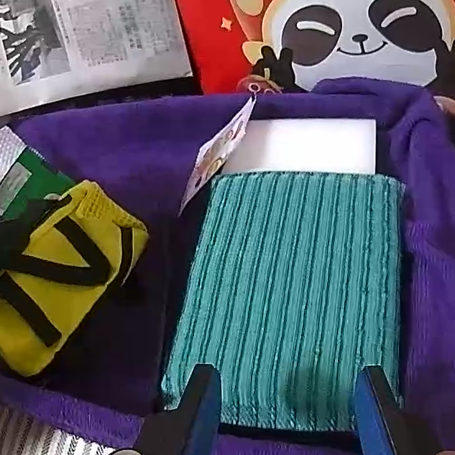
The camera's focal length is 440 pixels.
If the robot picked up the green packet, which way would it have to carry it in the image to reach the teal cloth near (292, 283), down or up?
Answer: down
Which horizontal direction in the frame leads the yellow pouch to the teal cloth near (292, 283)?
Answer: right
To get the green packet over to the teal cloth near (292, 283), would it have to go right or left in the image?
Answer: right
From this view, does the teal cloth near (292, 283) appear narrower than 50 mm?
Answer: nope
